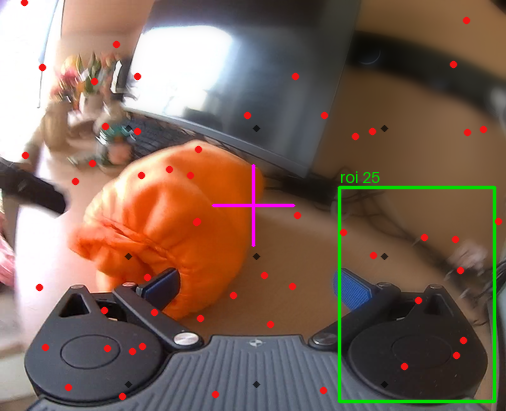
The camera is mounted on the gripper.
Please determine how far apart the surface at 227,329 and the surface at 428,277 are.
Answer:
0.332 m
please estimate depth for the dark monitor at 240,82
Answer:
0.392 m
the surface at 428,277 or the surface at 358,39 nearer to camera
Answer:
The surface at 428,277
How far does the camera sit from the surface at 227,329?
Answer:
0.188 m
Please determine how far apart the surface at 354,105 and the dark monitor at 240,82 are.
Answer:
0.237 m
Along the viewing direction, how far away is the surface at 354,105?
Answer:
0.419 m
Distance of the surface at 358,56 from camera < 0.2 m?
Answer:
No
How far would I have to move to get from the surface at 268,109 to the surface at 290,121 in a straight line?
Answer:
0.053 m
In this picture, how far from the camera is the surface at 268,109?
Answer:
0.361 m
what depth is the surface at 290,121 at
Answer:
0.335 m
